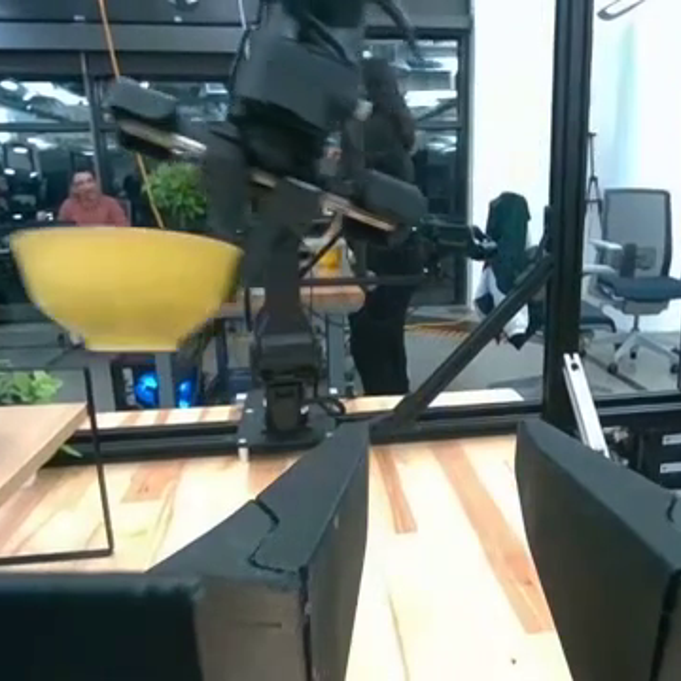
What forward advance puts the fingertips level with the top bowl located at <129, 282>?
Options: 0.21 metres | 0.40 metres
0.21 metres

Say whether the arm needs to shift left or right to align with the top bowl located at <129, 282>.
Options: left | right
left

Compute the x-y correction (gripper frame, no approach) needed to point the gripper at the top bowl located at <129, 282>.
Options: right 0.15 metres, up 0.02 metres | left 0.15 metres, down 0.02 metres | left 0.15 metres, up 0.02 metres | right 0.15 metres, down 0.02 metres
left 0.15 metres, down 0.02 metres

